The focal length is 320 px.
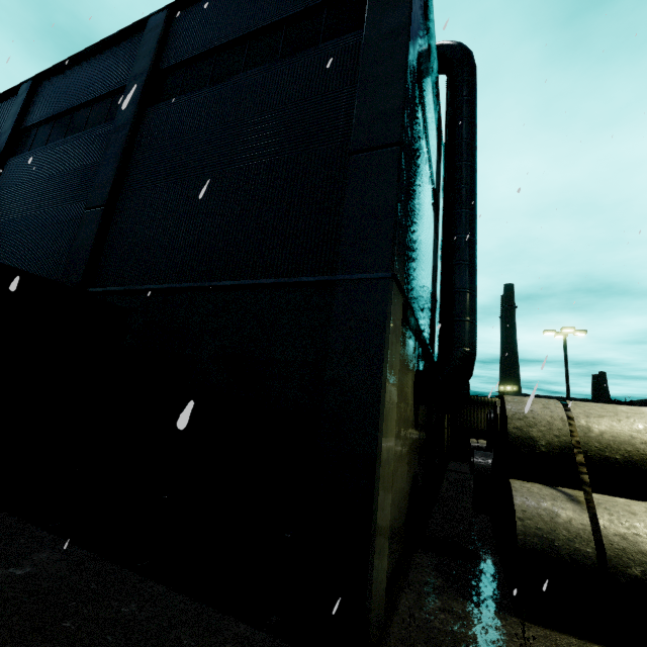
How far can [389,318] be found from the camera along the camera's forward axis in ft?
16.2

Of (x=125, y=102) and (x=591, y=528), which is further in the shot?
(x=591, y=528)

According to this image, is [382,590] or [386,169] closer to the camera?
[382,590]

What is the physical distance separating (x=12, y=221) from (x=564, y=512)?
17560 mm

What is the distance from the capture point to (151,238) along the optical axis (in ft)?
26.4

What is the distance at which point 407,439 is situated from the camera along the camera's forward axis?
7.89 metres

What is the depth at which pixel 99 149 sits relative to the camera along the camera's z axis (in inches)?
406

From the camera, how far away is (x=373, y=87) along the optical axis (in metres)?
6.27

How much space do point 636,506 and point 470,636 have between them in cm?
368

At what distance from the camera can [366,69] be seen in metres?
6.47

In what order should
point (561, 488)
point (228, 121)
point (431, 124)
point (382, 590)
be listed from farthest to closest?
point (431, 124) > point (228, 121) > point (561, 488) > point (382, 590)

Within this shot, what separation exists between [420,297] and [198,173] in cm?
690

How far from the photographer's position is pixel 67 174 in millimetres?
10719

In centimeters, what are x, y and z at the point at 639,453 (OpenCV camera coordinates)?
(589, 242, 604)

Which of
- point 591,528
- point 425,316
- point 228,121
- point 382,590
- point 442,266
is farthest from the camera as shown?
point 425,316

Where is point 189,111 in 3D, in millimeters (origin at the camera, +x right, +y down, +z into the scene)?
(-3688, -5831, 8906)

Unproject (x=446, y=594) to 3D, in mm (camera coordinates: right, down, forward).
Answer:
(2183, 4825, 5750)

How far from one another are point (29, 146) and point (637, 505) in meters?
21.3

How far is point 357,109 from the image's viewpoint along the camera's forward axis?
6277 mm

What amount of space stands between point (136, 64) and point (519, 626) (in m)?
16.9

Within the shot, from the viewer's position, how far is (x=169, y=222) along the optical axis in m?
7.93

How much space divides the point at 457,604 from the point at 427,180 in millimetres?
11307

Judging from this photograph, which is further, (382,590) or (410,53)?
(410,53)
